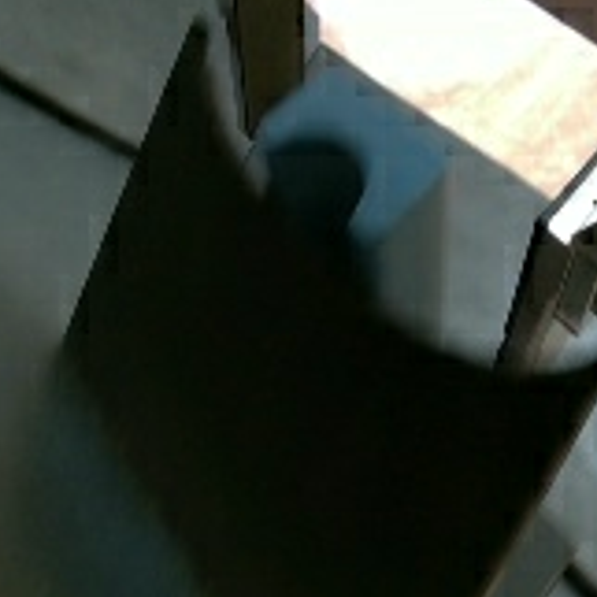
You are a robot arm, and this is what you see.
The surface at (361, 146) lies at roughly 121 mm from the camera.
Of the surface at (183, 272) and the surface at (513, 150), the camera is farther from the surface at (513, 150).
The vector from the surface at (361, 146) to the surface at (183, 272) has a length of 49 mm.
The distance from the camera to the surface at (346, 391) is 112 mm.
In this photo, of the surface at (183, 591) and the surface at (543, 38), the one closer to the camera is the surface at (183, 591).
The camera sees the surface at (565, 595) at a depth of 263 mm.
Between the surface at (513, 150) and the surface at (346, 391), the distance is 504 mm.
